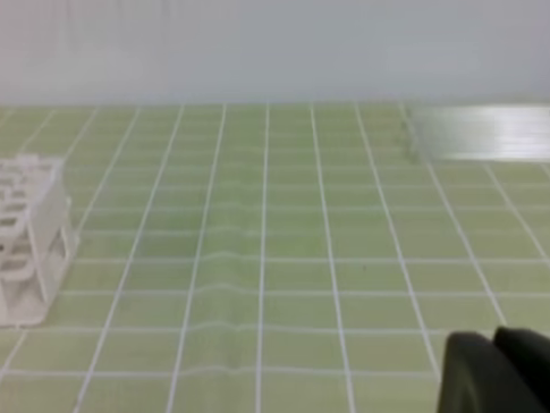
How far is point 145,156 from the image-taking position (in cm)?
63.5

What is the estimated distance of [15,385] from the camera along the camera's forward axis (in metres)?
0.357

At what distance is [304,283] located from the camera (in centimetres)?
44.4

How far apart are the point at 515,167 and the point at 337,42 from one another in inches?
9.45

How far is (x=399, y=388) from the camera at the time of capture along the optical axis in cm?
35.7

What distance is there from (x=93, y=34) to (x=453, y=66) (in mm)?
383

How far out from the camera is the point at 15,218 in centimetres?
39.2

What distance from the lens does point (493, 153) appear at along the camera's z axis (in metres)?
0.630

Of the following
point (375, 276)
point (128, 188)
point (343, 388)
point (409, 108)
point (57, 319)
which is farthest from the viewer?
point (409, 108)

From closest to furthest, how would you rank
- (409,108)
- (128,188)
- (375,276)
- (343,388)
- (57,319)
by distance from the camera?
(343,388) → (57,319) → (375,276) → (128,188) → (409,108)

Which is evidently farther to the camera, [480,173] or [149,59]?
[149,59]

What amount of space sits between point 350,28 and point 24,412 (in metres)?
0.532

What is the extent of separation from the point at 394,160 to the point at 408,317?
236mm

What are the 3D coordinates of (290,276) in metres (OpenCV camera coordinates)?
(0.010, 0.046, 0.451)

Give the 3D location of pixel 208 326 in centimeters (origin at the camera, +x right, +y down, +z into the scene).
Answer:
(-3.9, 7.1, 40.3)

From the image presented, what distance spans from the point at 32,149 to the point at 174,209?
0.657ft

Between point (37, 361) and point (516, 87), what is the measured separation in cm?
58.9

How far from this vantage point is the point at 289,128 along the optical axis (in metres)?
0.695

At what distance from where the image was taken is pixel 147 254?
1.566 feet

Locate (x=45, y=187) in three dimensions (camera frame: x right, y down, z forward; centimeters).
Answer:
(-14.2, -1.2, 42.3)

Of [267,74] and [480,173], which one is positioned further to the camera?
[267,74]

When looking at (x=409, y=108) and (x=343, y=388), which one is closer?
(x=343, y=388)

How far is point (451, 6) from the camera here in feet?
2.382
